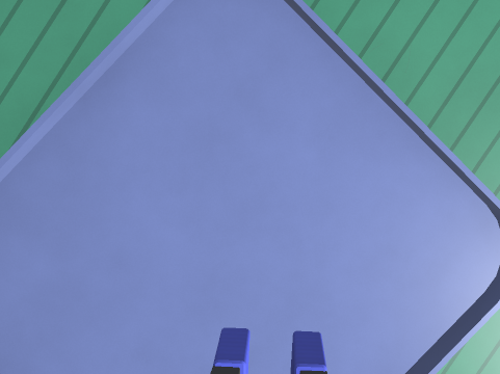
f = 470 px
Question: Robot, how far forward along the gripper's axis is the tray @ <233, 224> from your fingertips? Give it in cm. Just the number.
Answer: 13.2

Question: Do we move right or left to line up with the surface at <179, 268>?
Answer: left

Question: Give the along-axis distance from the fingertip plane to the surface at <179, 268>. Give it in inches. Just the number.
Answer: 5.0

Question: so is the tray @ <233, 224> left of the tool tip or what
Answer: Yes.

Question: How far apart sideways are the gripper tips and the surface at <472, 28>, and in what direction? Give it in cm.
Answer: right 11.4

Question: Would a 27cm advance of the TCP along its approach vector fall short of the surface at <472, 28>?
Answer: No.

